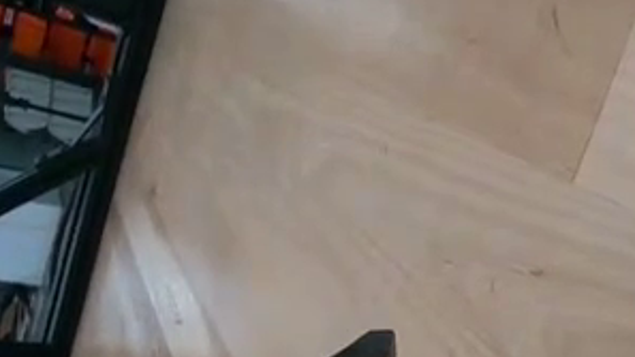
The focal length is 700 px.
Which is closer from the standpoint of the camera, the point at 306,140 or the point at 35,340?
the point at 306,140

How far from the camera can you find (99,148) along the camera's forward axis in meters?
0.687

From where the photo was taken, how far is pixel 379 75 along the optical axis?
0.872ft

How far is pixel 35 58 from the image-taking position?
2.524 metres

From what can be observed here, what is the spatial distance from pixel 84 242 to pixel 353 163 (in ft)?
1.632

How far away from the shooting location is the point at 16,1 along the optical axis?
2.055 feet

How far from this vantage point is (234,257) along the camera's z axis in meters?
0.369

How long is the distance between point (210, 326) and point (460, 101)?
22.1 cm

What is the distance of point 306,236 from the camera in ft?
0.963

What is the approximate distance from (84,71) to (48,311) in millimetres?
1973

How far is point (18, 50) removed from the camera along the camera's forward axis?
2.501 meters

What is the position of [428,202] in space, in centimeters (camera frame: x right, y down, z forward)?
(3.5, 0.7, 21.7)

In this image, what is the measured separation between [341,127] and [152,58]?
0.429 metres

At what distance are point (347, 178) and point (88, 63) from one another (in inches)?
96.61

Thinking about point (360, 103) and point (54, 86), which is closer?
point (360, 103)

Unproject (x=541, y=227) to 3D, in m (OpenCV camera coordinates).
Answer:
(0.056, 0.012, 0.167)

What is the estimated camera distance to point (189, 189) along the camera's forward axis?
470 millimetres

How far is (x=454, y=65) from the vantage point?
8.65 inches

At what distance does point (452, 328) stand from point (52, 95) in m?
2.579

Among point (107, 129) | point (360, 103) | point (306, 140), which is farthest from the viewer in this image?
point (107, 129)

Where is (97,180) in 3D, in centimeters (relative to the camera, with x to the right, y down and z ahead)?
(-19.7, 0.4, 69.2)

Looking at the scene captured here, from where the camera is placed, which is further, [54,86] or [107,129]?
[54,86]

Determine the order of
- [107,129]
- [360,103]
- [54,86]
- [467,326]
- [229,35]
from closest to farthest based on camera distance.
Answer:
[467,326], [360,103], [229,35], [107,129], [54,86]
